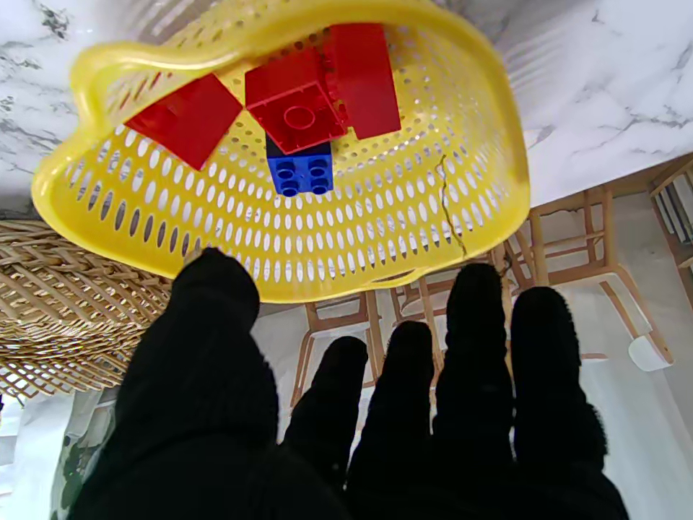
To pick up the red block seen at x=287, y=102, how wide is it across?
A) 0.6 in
B) 1.2 in
Answer: B
If you measured from the camera, would the yellow plastic basket seen at x=348, y=240 or the blue block seen at x=300, y=170 be closer?
A) the yellow plastic basket
B) the blue block
Answer: B
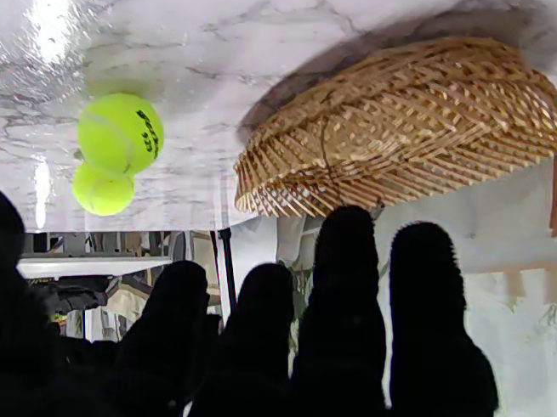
To pick up the tennis ball seen at x=119, y=127, how wide is it across?
A) 1.2 in
B) 2.5 in
Answer: B
